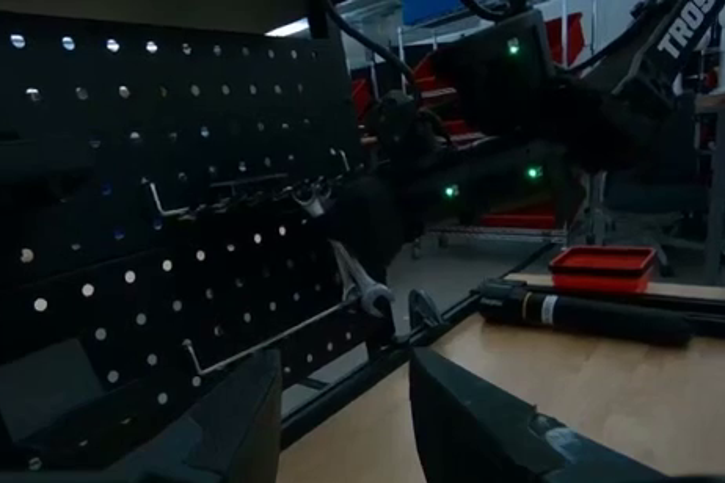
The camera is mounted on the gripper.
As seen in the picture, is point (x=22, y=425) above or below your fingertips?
Below.

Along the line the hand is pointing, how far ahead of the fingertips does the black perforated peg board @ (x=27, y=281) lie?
200 mm.

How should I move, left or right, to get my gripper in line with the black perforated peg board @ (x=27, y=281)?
Left.

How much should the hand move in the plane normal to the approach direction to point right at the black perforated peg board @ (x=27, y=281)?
Left by 184 mm, down by 49 mm.

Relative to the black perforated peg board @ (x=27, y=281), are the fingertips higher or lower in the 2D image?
Lower.

